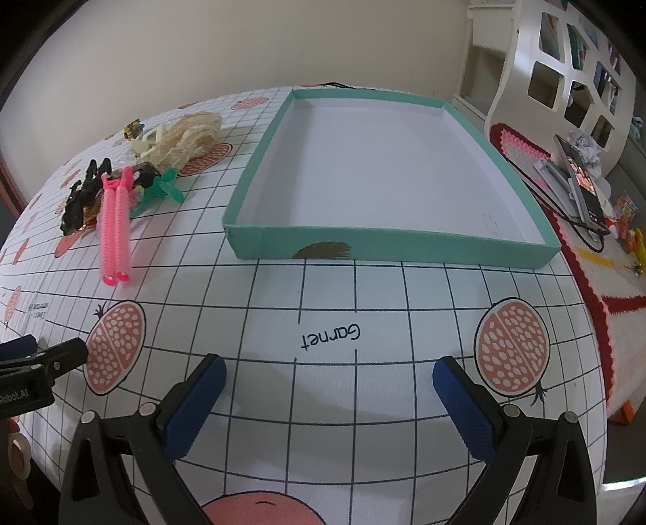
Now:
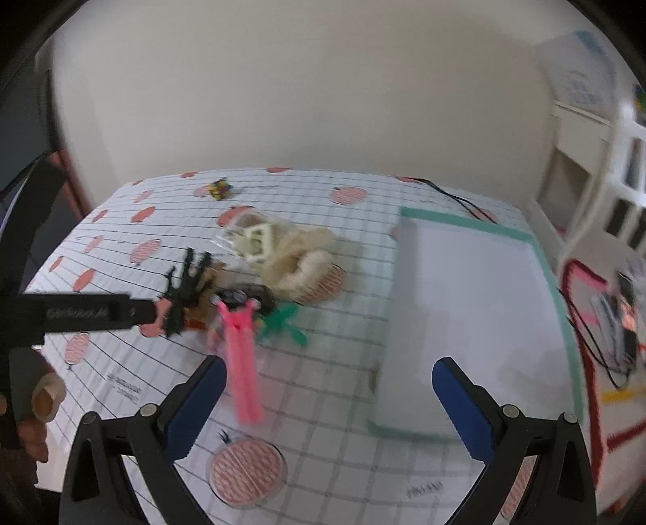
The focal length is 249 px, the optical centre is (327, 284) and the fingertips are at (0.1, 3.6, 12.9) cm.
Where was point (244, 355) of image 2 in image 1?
[115, 211]
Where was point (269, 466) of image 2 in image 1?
[131, 329]
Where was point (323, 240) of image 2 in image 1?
[207, 119]
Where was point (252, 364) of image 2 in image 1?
[123, 220]
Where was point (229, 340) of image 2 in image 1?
[105, 201]
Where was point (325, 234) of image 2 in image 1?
[210, 115]
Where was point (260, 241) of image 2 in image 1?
[154, 139]
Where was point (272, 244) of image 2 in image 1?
[162, 135]
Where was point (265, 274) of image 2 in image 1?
[151, 157]
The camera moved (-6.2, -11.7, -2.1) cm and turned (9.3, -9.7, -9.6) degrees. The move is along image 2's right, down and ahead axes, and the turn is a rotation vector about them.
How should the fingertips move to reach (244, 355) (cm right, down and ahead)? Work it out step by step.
In image 1: (115, 211)
Lens distortion: too large to triangulate
Depth ≈ 19.0 cm
Right of the camera ≈ -6.8 cm
Down from the camera ≈ 5.8 cm
From the fingertips = (right, down, depth) - fingertips = (-6.8, 5.8, 19.0) - (0.1, 3.6, 12.9) = (-6.9, 2.2, 6.1) cm
Would the fingertips close on that exact spot? no
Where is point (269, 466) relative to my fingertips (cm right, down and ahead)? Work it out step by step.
In image 1: (131, 329)
Lens distortion: too large to triangulate
Depth ≈ 15.9 cm
Right of the camera ≈ -4.7 cm
Down from the camera ≈ 14.8 cm
From the fingertips = (right, down, depth) - fingertips = (-4.7, 14.8, 15.9) - (0.1, 3.6, 12.9) = (-4.8, 11.2, 3.0) cm
Would the fingertips close on that exact spot? no
